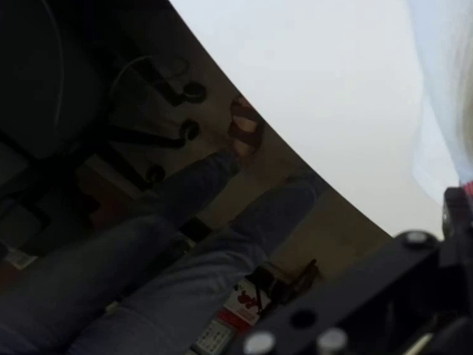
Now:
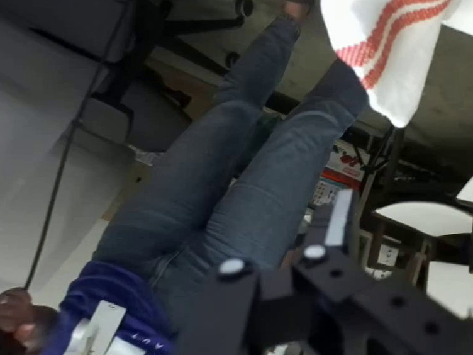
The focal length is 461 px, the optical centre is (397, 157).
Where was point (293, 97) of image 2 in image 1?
[209, 227]
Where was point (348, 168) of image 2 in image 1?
[244, 309]
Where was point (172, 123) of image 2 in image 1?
[75, 232]
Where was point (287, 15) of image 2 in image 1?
[234, 150]
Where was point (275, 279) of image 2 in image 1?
on the gripper
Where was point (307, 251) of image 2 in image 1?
on the gripper
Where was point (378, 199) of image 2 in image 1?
hidden
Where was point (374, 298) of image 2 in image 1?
on the gripper
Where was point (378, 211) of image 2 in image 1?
out of view
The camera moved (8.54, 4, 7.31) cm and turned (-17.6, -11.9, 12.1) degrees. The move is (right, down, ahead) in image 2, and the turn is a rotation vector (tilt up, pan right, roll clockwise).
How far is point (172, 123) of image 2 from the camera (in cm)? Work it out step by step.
Match in image 1: (75, 232)
Lens distortion: small
Without the rotation = (75, 232) rotated by (17.6, 11.9, -12.1) degrees = (211, 138)
Disparity in x = 211 - 172 = 39 px
Pixels from centre = 211 - 397 = -186 px
Depth = (focal length · move right - pixels from centre · move ahead) / disparity = (461 · 8.54 - (-186) · 7.31) / 39 = (3936.94 - (-1359.66)) / 39 = 5296.6 / 39 = 135.8 cm
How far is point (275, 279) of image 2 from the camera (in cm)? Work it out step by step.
Match in image 1: it moves with the camera, so can't triangulate
Estimated depth ≈ 11.4 cm
